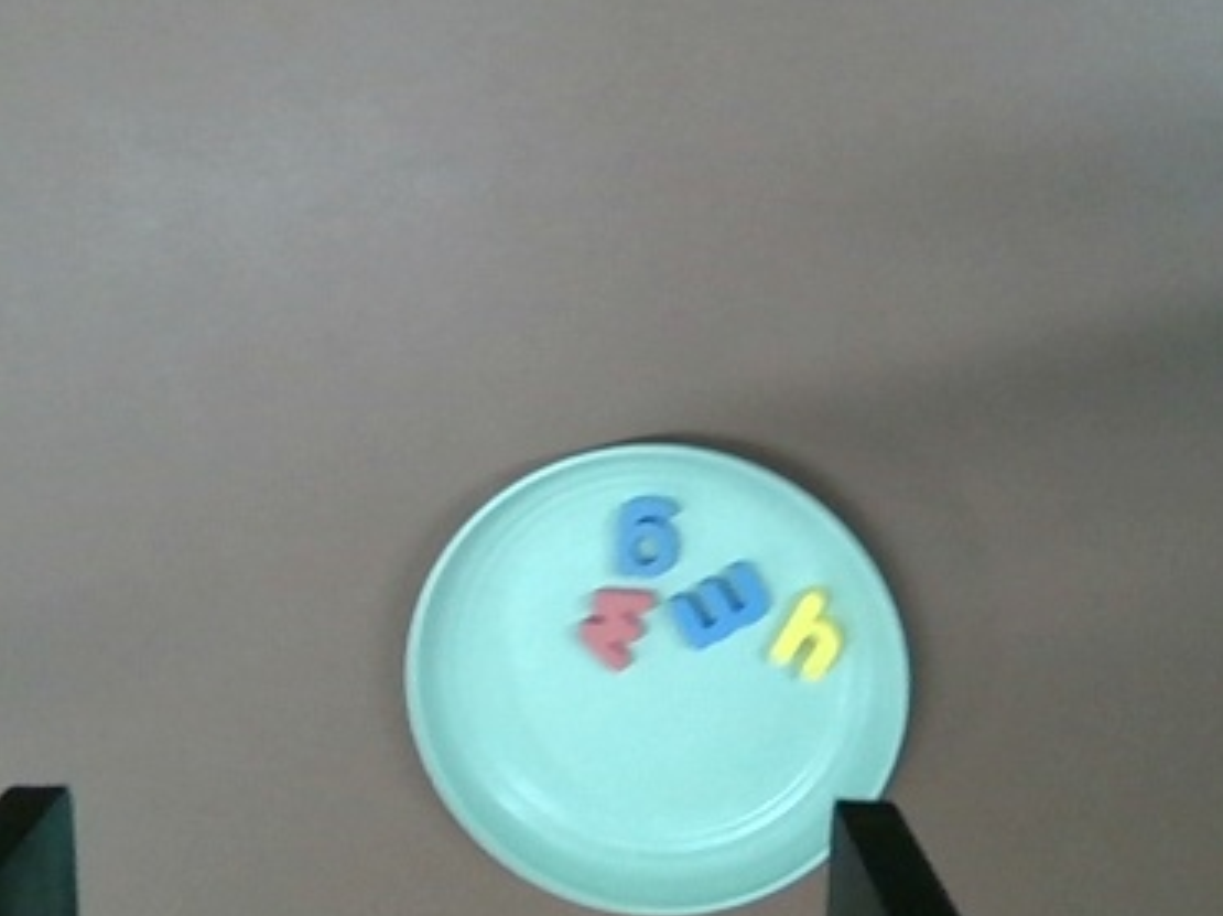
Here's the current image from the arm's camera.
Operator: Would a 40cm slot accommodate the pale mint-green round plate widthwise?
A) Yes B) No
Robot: A
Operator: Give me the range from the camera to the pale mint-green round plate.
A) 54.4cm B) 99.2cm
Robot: A
